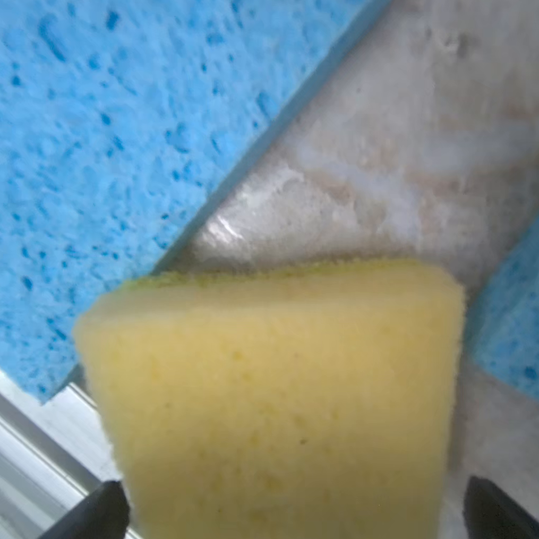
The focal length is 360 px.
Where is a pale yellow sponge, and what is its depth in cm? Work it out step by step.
Pixel: (270, 385)
Opposite edges: (110, 437), (447, 437)
Size in the image = 447 − 110 = 337 px
Physical size ≈ 6.8 cm
Depth = focal length × physical size / size in the image = 360 × 6.8 / 337 = 7.3 cm
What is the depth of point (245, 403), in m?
0.069
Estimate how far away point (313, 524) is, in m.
0.080
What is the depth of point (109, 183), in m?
0.072
